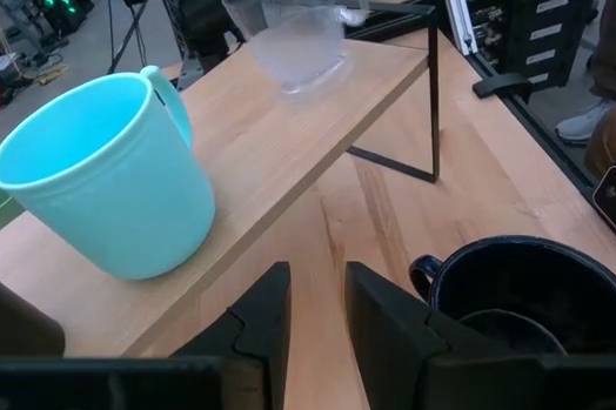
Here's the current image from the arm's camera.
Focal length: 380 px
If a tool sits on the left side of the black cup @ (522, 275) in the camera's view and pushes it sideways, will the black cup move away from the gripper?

Yes

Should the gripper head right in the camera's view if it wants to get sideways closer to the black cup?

Yes

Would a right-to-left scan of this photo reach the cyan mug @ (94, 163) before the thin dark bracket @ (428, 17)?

No

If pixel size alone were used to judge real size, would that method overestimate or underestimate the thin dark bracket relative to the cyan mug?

Underestimate

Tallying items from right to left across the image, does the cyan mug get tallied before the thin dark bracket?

No

